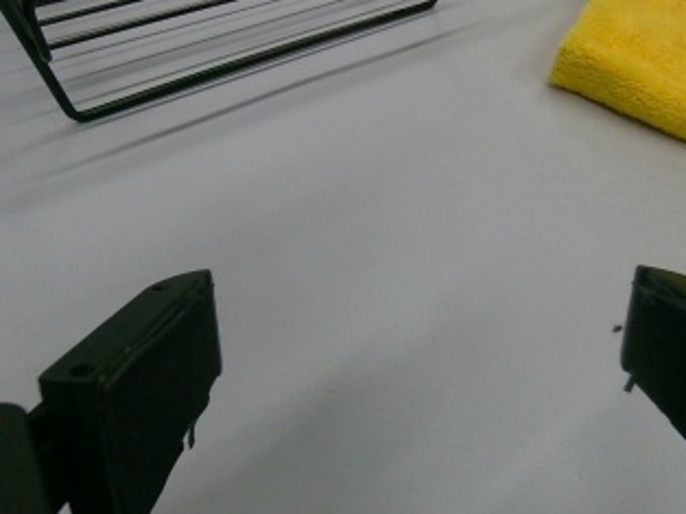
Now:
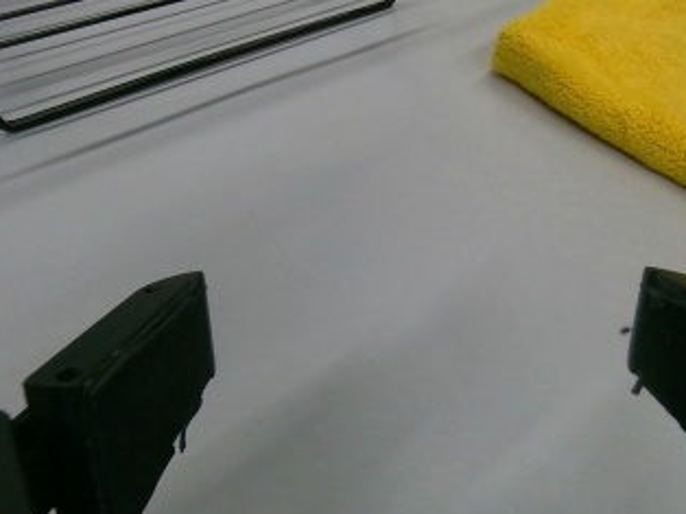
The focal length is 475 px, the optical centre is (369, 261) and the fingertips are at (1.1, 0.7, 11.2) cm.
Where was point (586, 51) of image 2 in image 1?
[639, 52]
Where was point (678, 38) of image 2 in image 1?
out of view
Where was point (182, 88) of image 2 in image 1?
[237, 82]
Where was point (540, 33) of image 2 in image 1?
[598, 43]
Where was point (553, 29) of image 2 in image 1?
[604, 36]
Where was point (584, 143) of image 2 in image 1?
[659, 143]
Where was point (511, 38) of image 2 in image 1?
[574, 52]
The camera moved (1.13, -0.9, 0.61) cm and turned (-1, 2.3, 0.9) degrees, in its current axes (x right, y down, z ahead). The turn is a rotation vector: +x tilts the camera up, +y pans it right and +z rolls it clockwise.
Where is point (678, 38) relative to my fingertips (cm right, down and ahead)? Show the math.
Match in image 1: out of view, so can't triangulate
Depth ≈ 23.1 cm
Right of the camera ≈ 15.2 cm
Down from the camera ≈ -11.0 cm
Offset = (right, down, depth) - fingertips = (15.2, -11.0, 23.1) - (1.1, 0.7, 11.2) = (14.1, -11.7, 11.9) cm
Between the fingers? no
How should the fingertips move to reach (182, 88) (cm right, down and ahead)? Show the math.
Match in image 1: (237, 82)
Lens distortion: small
Without the rotation = (237, 82) rotated by (1, -2.3, -0.9) degrees = (212, 72)
Shift in x = 212 - 182 = 30 px
Pixels from centre = 212 - 369 = -157 px
Depth = (focal length × move right - pixels from centre × move ahead) / shift = (475 × 1.13 - (-157) × 0.61) / 30 = (536.75 - (-95.77)) / 30 = 632.52 / 30 = 21.1 cm
Right of the camera = (x - centre x) × depth / focal length = (182 - 369) × 21.1 / 475 = -8.3 cm
Down from the camera = (y - centre y) × depth / focal length = (88 - 261) × 21.1 / 475 = -7.7 cm
Offset = (right, down, depth) - fingertips = (-8.3, -7.7, 21.1) - (1.1, 0.7, 11.2) = (-9.4, -8.4, 9.9) cm
Between the fingers? no
